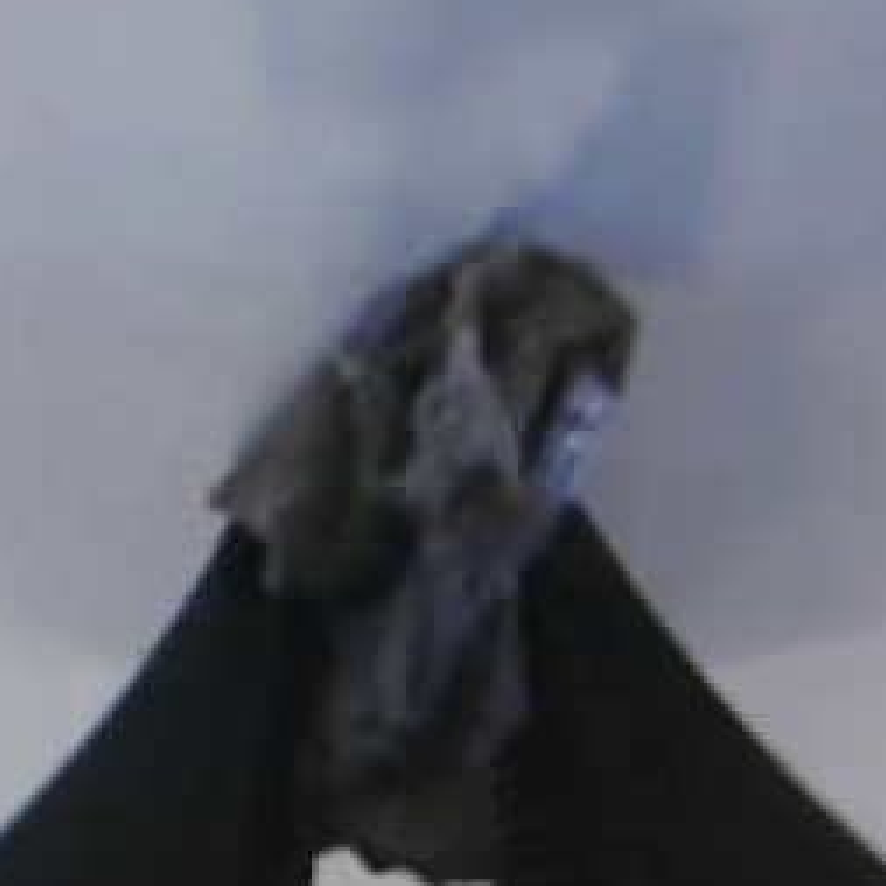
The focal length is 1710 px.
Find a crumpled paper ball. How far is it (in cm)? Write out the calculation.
Position in the image: (439, 474)
Opposite edges: (313, 816), (475, 240)
Span in the image = sqrt((475 - 313)^2 + (816 - 240)^2) = 598 px
Real span ≈ 3.5 cm
Depth = focal length * real span / span in the image = 1710 * 3.5 / 598 = 10.0 cm
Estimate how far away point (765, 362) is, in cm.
10.6
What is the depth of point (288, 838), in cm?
9.5
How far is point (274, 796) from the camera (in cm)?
8.8
